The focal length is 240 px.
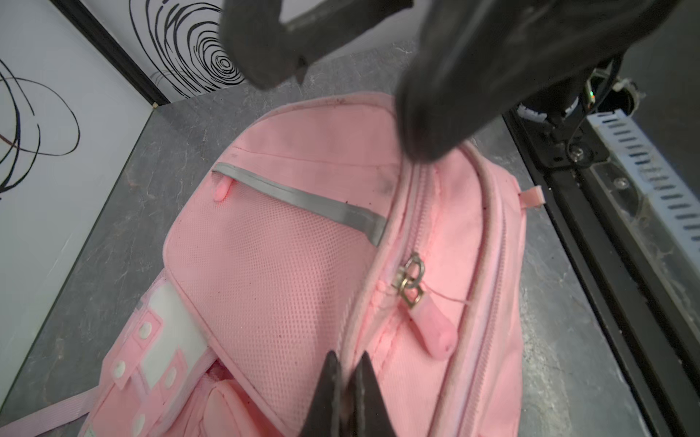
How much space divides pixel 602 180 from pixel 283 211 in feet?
1.160

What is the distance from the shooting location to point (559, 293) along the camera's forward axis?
0.240 metres

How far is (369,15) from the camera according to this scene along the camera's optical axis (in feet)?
0.275

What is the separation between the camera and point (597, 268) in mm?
242

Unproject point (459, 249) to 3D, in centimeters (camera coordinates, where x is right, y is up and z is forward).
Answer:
(5.0, -1.1, 11.0)

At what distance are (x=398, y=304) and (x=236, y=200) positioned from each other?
15.7 centimetres

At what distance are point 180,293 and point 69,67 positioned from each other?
0.605 metres

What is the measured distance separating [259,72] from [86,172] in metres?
0.640

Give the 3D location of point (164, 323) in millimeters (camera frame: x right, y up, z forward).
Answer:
(-162, -84, 216)

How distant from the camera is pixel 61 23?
0.470 metres

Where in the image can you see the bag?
(284,273)

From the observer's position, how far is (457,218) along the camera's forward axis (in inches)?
4.47

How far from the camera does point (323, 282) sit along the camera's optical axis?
4.75 inches

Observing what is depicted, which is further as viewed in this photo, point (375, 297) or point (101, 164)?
point (101, 164)

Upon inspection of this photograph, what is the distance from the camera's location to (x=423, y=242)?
0.334 feet

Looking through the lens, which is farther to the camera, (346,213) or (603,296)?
(603,296)

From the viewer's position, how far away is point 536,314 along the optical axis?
0.237 m

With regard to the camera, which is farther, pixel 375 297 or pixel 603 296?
pixel 603 296
